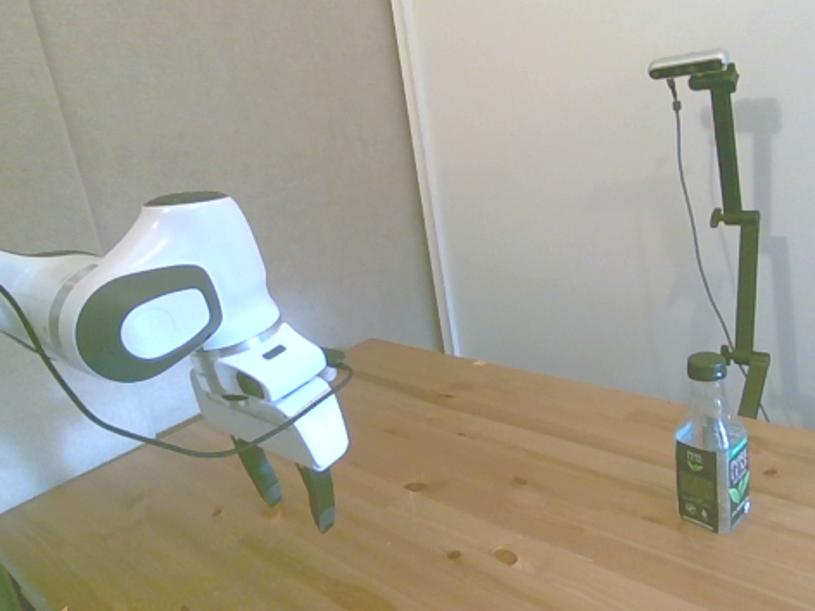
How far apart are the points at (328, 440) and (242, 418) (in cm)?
11.5
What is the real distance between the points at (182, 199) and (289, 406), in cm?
19.4
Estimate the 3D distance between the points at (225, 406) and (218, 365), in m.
0.10
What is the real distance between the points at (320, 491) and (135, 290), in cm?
26.4
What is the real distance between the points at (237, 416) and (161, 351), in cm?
16.6
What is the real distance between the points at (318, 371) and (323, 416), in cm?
3.9
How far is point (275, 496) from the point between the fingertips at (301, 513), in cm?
4.1
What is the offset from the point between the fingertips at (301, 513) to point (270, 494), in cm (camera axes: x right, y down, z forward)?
-3.7, -1.4, 1.6
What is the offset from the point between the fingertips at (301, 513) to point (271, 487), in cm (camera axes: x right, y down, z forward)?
-3.5, -2.1, 1.7
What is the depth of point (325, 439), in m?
0.59
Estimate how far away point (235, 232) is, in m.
0.58
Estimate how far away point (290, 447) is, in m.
0.62
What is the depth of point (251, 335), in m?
0.60
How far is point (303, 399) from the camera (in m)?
0.59
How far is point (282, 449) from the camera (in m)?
0.63
